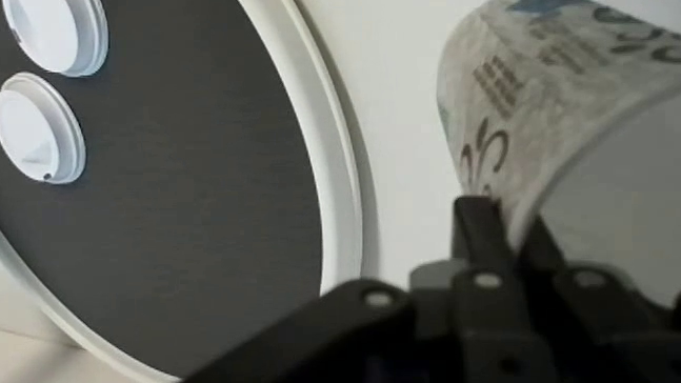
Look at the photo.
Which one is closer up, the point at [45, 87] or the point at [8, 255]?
point at [45, 87]
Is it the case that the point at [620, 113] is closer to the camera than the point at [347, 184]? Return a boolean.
True
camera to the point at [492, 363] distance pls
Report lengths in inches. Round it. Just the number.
4
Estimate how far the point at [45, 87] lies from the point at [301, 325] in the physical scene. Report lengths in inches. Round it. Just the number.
21
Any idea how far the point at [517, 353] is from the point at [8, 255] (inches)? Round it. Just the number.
29
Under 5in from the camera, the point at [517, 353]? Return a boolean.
True
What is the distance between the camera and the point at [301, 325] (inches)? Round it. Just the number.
5
